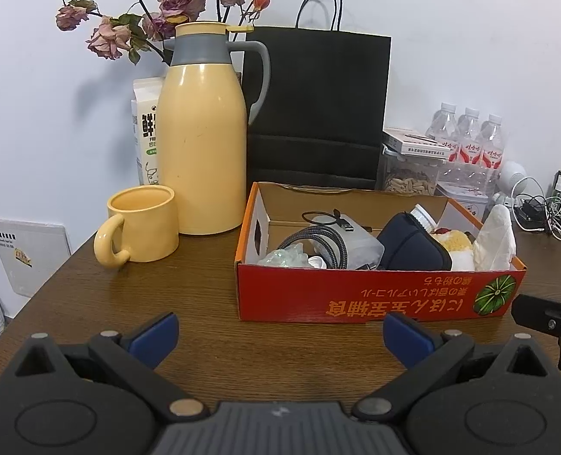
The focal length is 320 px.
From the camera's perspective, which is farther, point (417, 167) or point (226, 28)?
point (417, 167)

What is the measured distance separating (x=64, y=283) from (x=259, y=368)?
278mm

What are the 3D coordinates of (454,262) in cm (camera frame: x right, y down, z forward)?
(20.6, 4.1, 34.0)

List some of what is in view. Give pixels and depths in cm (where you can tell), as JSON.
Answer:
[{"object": "yellow jug", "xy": [202, 137], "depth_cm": 41.5}, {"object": "coiled cable", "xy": [325, 241]}, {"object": "black paper bag", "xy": [318, 107], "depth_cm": 53.2}, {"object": "red cardboard box", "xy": [378, 298], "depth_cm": 30.0}, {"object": "dark pouch", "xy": [413, 245], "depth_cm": 34.3}]

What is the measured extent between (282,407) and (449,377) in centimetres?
4.8

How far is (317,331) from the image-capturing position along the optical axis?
1.011ft

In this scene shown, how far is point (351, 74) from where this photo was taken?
1.636ft

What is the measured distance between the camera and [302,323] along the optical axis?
318mm

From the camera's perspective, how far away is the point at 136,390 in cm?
6.3

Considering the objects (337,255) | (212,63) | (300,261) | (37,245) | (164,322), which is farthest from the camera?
(37,245)

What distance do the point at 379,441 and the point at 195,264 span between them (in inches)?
15.03

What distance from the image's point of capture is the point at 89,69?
611mm

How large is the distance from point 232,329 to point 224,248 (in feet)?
0.531

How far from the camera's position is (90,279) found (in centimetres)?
35.9

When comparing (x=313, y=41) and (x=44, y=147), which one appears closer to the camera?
(x=313, y=41)

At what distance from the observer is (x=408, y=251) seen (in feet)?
1.132

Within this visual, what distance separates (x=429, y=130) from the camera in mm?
628

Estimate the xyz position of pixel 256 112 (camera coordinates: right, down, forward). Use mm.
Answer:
(-34, -166, 442)
